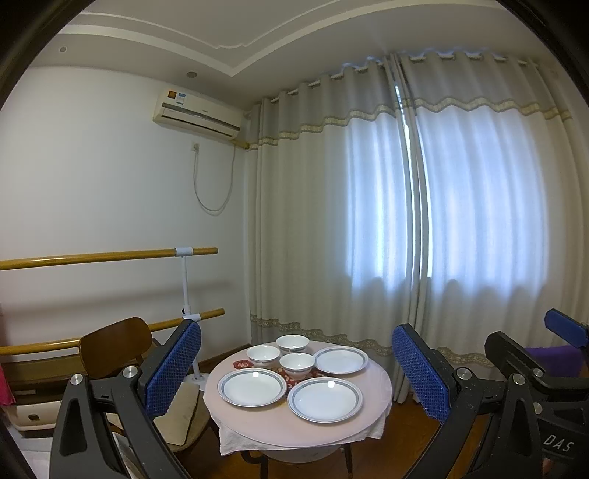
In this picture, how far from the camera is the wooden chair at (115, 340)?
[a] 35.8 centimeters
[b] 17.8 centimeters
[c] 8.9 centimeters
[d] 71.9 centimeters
d
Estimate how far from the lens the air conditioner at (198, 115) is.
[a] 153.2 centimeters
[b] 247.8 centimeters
a
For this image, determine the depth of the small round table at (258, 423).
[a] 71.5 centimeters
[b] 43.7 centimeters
b
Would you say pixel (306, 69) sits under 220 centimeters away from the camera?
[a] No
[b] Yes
b
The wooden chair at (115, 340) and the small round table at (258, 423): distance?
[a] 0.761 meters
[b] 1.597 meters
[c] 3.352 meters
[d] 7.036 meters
a
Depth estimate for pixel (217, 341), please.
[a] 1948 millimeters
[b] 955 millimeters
a
